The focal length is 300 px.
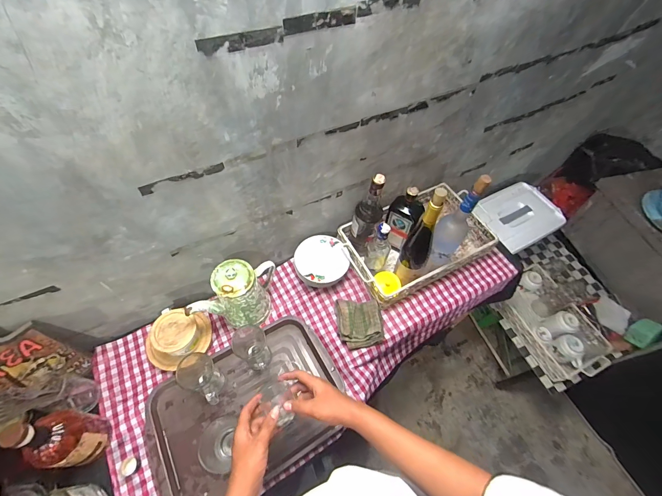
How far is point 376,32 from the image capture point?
514mm

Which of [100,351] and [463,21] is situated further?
[100,351]

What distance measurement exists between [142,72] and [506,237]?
1306mm

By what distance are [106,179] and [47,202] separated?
8.9 centimetres

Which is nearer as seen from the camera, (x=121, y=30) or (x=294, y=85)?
(x=121, y=30)

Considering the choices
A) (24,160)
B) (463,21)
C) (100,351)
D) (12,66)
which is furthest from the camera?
(100,351)

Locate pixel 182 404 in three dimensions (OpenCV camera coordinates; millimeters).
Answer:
(-356, 376, 733)

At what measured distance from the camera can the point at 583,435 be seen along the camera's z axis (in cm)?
142.8

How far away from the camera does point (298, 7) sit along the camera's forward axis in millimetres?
428

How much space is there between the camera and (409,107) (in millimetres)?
698

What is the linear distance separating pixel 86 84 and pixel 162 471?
727mm

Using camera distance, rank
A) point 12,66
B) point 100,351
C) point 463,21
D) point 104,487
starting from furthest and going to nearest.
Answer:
point 100,351 > point 104,487 > point 463,21 > point 12,66

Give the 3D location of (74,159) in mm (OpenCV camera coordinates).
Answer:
(-370, -127, 439)

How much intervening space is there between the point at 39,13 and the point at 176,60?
0.132m

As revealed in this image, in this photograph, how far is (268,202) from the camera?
2.336 ft

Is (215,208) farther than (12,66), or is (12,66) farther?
(215,208)

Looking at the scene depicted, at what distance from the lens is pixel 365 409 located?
505mm

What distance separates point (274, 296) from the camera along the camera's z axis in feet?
2.905

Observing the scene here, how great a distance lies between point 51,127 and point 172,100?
0.152 m

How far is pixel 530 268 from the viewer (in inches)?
52.26

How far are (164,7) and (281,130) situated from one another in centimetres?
24.6

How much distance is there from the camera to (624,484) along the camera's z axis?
1.330 m

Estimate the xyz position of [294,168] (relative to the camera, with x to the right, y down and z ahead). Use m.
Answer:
(-0.080, -0.173, 0.666)
